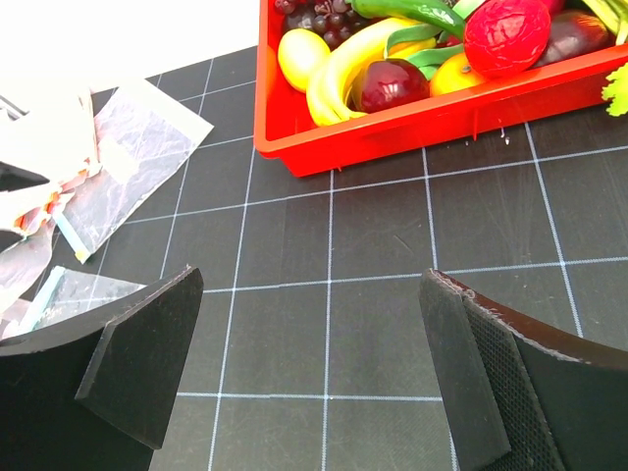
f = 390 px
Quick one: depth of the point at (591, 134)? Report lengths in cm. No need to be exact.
I'd say 36 centimeters.
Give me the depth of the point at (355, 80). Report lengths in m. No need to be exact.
0.42 meters or so.
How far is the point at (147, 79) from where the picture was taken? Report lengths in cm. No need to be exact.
It's 66 centimeters away.
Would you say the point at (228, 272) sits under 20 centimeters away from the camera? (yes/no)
no
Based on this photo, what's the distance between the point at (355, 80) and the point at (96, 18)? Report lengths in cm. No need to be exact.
About 46 centimeters apart.
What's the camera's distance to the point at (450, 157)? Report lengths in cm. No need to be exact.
It's roughly 40 centimeters from the lens.
